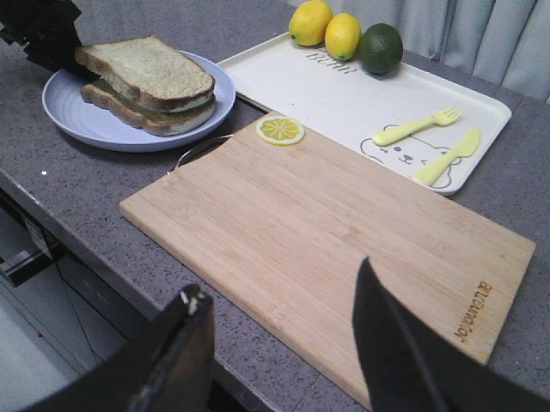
The point at [300, 79] is how far from the camera? Answer in inches.
Answer: approx. 25.0 inches
What is the distance between the camera and the point at [196, 300]? Answer in inches.
Answer: approx. 3.9 inches
camera to the point at [283, 130] distance pls
Answer in inches.
Answer: approx. 19.8 inches
